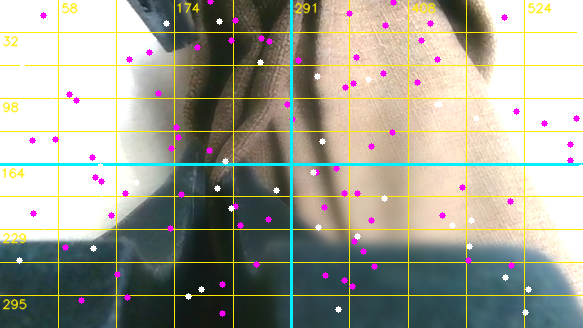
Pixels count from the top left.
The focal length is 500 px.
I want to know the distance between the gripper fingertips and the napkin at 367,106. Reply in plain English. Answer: Around 0.05 m, I'd say.
